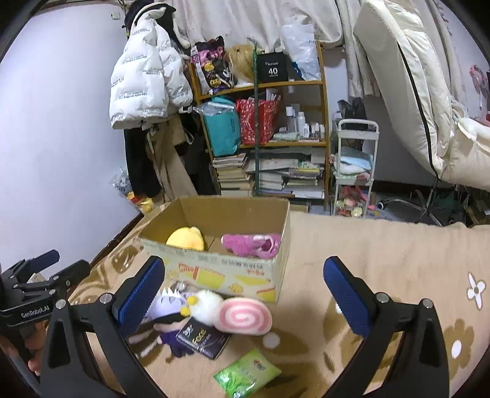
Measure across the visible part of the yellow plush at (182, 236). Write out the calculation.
Real size ≈ 7.1 cm
Edges: (170, 234), (204, 240)
Size in pixels = √((204 - 170)² + (240 - 234)²) = 35 px
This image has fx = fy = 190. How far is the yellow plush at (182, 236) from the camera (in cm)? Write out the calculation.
Distance = focal length · real size / size in pixels = 190 · 7.1 / 35 = 38.5 cm
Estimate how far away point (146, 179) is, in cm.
102.4
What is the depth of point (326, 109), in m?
0.758
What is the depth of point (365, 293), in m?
0.063
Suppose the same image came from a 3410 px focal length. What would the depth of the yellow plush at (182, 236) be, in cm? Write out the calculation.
Distance = focal length · real size / size in pixels = 3410 · 7.1 / 35 = 691.7 cm
